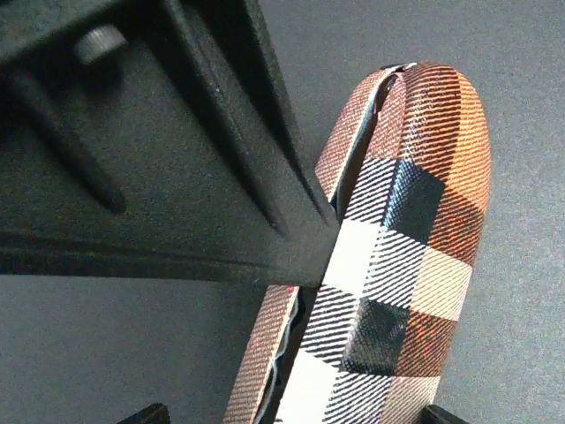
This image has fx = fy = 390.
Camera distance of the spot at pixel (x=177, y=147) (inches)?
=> 2.4 in
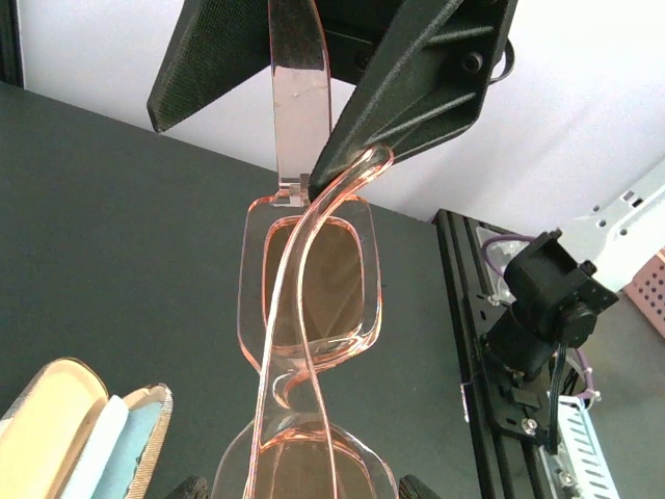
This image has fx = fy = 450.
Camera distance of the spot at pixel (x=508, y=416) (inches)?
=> 17.3 in
